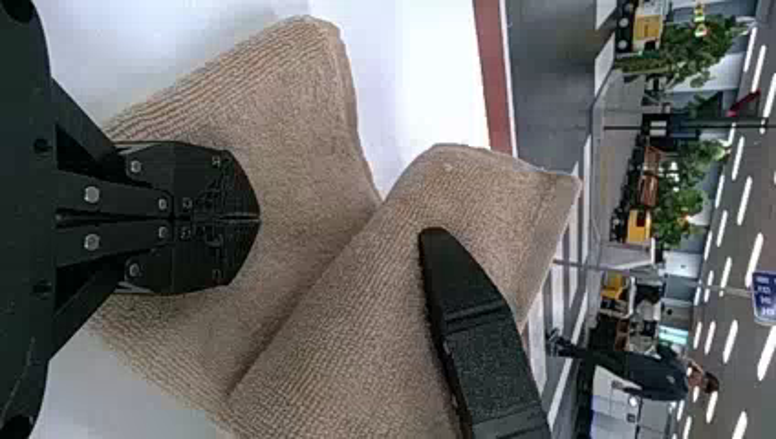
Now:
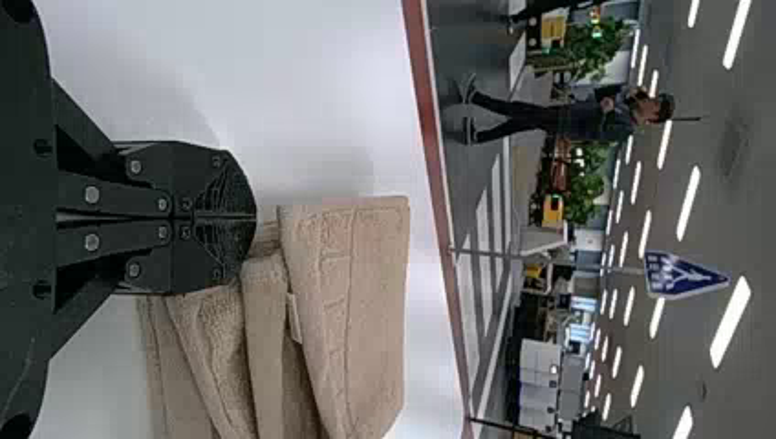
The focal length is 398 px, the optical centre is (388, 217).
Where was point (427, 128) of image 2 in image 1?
[500, 128]
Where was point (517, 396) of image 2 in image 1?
[587, 426]
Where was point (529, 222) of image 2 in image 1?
[611, 237]
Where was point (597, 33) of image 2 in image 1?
[701, 32]
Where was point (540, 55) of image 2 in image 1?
[631, 58]
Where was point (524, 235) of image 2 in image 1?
[604, 250]
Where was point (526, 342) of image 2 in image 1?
[600, 369]
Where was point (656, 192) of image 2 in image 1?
[770, 214]
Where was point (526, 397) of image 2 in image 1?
[598, 429]
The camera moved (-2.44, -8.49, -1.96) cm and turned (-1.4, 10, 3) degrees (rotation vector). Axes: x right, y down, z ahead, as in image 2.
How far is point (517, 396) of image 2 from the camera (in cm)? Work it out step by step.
Same point in image 1: (587, 426)
Lens distortion: small
Without the rotation = (587, 426) rotated by (1.4, -10, -3) degrees = (514, 392)
Disparity in y = 392 - 396 = -4 px, too small to triangulate
Depth: about 834.0 cm
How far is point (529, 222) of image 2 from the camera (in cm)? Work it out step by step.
Same point in image 1: (611, 237)
Lens distortion: small
Without the rotation = (611, 237) rotated by (1.4, -10, -3) degrees = (527, 217)
Disparity in y = 217 - 222 = -5 px, too small to triangulate
Depth: about 909.9 cm
